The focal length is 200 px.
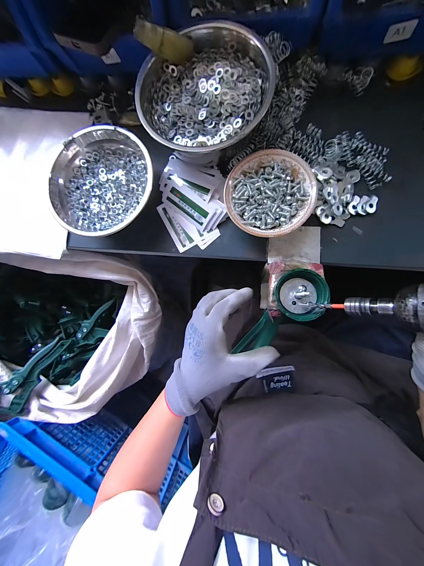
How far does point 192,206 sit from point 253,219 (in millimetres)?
105

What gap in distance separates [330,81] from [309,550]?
54.8cm

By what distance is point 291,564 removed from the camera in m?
0.14

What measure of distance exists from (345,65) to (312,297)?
1.179 feet

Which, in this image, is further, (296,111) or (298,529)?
(296,111)

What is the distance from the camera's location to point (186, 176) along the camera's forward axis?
0.33 metres

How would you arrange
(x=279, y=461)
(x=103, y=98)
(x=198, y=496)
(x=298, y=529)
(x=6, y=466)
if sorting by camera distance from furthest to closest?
(x=6, y=466) > (x=103, y=98) > (x=279, y=461) > (x=198, y=496) > (x=298, y=529)

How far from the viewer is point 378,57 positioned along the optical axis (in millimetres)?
292

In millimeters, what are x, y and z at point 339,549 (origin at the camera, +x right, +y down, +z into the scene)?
(87, 182, 138)

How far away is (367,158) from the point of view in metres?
0.30

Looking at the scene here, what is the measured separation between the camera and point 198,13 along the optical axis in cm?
30.8

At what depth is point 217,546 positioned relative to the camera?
160 mm

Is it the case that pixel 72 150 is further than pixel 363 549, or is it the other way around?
pixel 72 150

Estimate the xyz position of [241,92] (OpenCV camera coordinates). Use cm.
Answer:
(3.9, -25.4, 27.0)

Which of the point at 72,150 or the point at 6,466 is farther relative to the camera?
the point at 6,466

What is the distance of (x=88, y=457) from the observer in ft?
1.56

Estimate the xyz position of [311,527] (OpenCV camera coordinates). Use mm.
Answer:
(76, 186, 154)

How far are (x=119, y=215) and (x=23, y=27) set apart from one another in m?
0.29

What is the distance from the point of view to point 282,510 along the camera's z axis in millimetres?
169

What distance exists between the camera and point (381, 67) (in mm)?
304

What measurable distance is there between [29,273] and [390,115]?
77.2 centimetres

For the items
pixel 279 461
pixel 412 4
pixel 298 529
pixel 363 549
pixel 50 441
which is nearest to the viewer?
pixel 363 549

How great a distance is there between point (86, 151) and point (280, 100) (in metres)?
0.32
